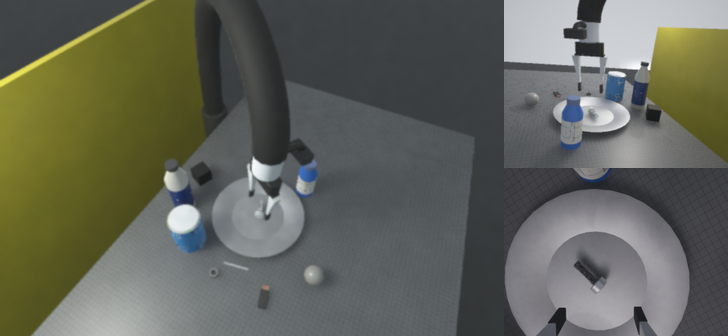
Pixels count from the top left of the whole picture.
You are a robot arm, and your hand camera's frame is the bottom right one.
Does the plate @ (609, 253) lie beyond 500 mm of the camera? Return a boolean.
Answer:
False
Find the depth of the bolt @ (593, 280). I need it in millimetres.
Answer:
Approximately 225 mm.
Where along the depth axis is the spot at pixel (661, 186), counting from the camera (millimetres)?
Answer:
Approximately 225 mm.
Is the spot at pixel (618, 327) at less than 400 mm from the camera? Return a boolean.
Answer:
True
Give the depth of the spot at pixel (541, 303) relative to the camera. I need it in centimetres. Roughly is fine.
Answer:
Approximately 24 cm.
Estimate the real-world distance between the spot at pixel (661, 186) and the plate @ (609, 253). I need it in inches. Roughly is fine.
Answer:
Approximately 4 in.
